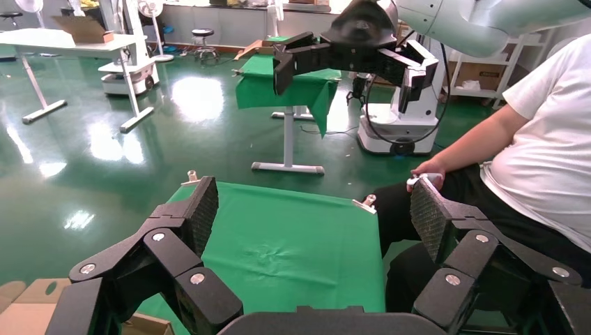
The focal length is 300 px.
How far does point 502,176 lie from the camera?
75.8 cm

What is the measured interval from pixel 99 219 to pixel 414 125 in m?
2.431

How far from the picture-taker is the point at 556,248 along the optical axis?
0.647 meters

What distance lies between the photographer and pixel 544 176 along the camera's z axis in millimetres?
668

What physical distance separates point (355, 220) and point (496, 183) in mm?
373

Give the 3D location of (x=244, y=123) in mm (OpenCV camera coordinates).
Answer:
(-544, -511, 3236)

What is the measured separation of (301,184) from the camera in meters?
2.347

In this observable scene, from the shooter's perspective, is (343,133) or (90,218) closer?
(90,218)

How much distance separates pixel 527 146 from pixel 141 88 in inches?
163.43

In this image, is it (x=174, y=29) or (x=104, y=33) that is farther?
(x=174, y=29)

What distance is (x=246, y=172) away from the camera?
2479 mm

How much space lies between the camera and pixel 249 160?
2.616 metres

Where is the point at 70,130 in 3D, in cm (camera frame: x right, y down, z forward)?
(-222.0, -39.5, 295.1)

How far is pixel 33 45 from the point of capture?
2513 mm

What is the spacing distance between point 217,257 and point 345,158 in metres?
2.081

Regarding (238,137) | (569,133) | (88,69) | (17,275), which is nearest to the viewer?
(569,133)

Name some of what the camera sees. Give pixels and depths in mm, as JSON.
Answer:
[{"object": "seated person", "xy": [529, 153], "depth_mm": 707}]

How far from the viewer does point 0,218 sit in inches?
76.27
